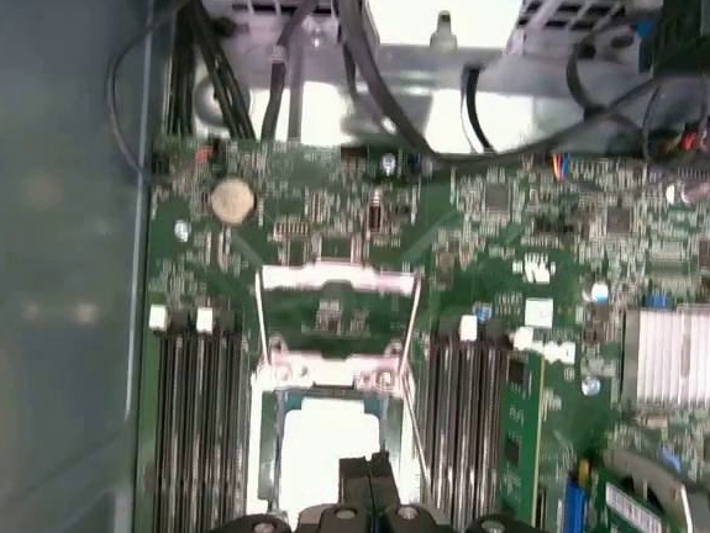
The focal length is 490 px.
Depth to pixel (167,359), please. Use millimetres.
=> Approx. 220 millimetres.
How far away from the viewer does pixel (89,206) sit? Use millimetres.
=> Approx. 177 millimetres.
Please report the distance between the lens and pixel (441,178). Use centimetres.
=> Approx. 23.2 centimetres.
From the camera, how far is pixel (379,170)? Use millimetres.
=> Approx. 231 millimetres.
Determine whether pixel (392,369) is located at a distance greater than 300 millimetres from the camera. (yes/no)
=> No.
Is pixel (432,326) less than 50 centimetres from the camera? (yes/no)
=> Yes.
